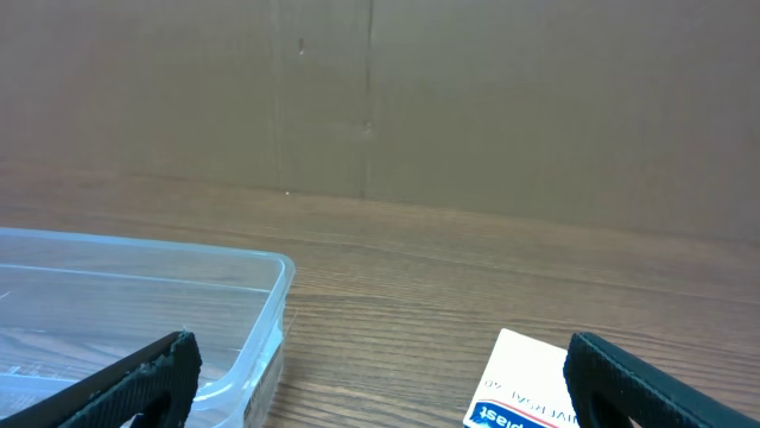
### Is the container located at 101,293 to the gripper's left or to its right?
left

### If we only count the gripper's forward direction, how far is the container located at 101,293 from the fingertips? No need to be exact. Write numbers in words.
nineteen centimetres

